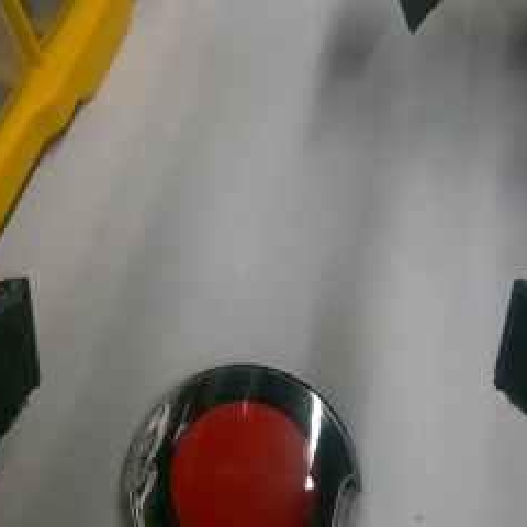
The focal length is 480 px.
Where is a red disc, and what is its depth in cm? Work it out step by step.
Position in the image: (244, 475)
Opposite edges: (172, 464), (310, 464)
Apparent size = 310 − 172 = 138 px
Physical size ≈ 3.7 cm
Distance from the camera = focal length × physical size / apparent size = 480 × 3.7 / 138 = 12.9 cm
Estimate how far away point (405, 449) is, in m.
0.137
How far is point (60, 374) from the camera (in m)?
0.149
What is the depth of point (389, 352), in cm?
15.0
